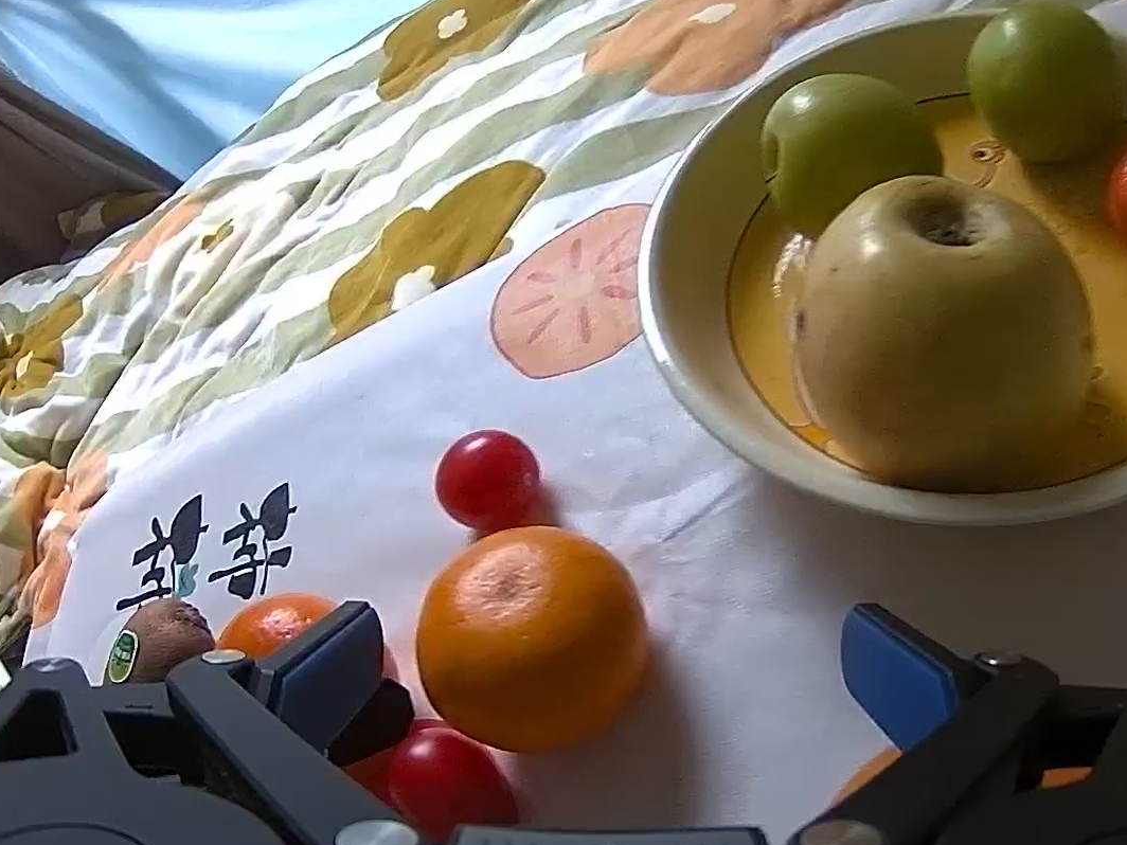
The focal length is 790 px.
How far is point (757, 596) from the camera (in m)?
0.200
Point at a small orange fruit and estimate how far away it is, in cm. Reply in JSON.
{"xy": [533, 632], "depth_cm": 17.6}
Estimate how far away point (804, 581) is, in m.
0.196
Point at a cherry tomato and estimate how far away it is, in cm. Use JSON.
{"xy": [486, 474], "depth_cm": 24.0}
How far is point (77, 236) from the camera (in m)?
1.444
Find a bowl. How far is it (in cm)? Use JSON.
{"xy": [710, 197], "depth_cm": 25.8}
